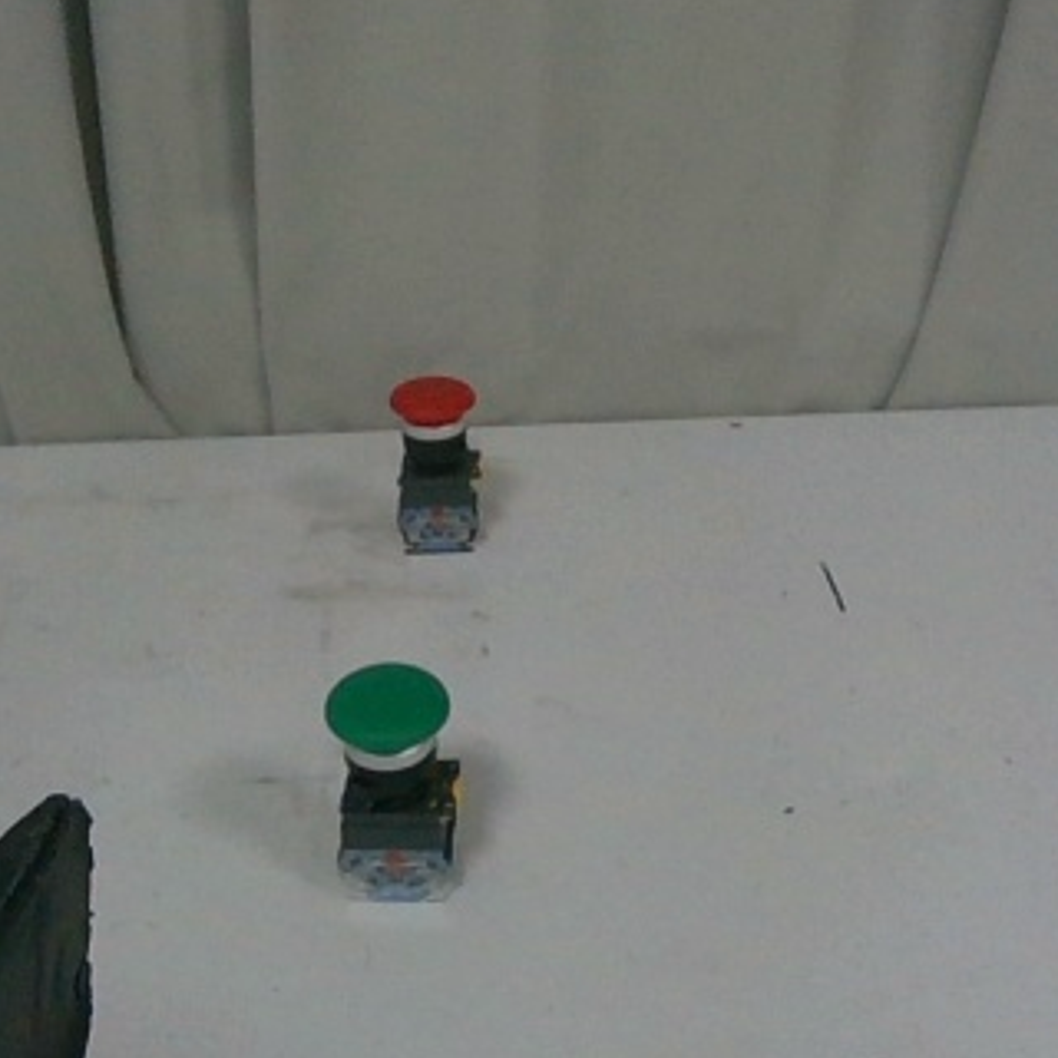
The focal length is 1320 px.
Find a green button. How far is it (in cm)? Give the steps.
Location: (385, 705)
Opposite edges: (325, 707), (447, 707)
Apparent size = 447 − 325 = 122 px
True size ≈ 3.7 cm
Depth = focal length × true size / apparent size = 1320 × 3.7 / 122 = 40.0 cm
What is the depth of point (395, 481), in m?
0.667
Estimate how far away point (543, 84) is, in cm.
59.5
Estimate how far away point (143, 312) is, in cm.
65.2
